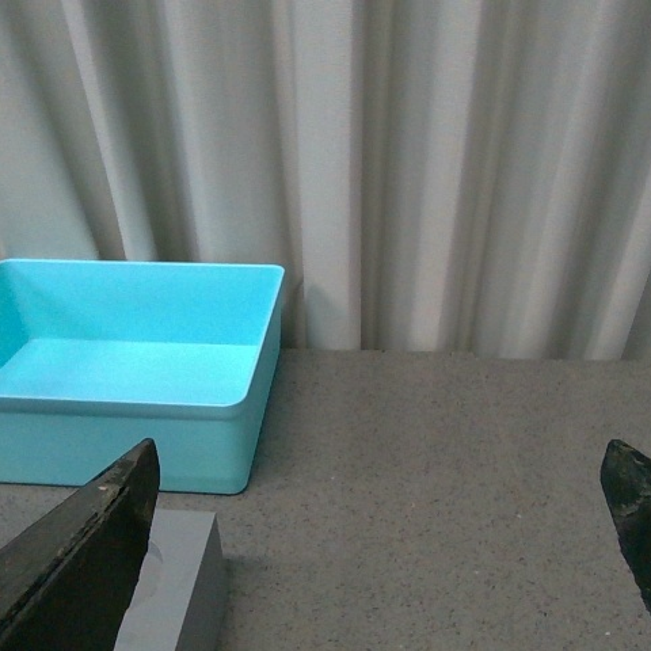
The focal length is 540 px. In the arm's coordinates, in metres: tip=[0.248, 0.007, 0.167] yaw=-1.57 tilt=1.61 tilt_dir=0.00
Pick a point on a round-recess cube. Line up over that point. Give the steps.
Round-recess cube: at (178, 587)
Spot straight below the gripper: below the picture
Error right in the picture ≈ -0.090 m
Error up in the picture ≈ 0.109 m
Picture right, in the arm's axes = (cos(yaw), sin(yaw)) = (cos(-1.57), sin(-1.57)) = (0.001, -1.000)
Picture up, in the arm's axes = (-sin(yaw), cos(yaw)) = (1.000, 0.001)
Move = error right * picture right + error up * picture up = -0.090 * (0.001, -1.000) + 0.109 * (1.000, 0.001) = (0.109, 0.090) m
New position = tip + move = (0.248, 0.007) + (0.109, 0.090) = (0.357, 0.097) m
Length of the move = sqrt(0.109^2 + 0.090^2) = 0.141 m
Lined up to begin with (within 0.02 m)? 0.141 >= 0.02, so no
